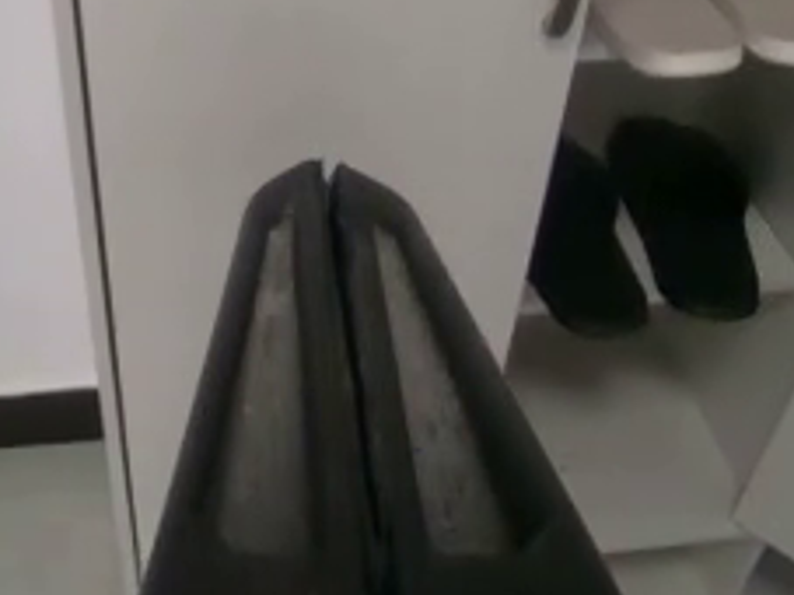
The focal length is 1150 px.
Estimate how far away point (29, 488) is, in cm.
102.9
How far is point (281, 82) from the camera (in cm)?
52.4
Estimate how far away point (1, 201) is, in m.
0.886
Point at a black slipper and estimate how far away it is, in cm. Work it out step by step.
Location: (683, 190)
Opposite edges: (640, 237), (747, 192)
Span in the image = √((747 - 640)² + (237 - 192)²) = 116 px
Actual span ≈ 8.5 cm
Depth = focal length × actual span / span in the image = 1150 × 8.5 / 116 = 84.3 cm
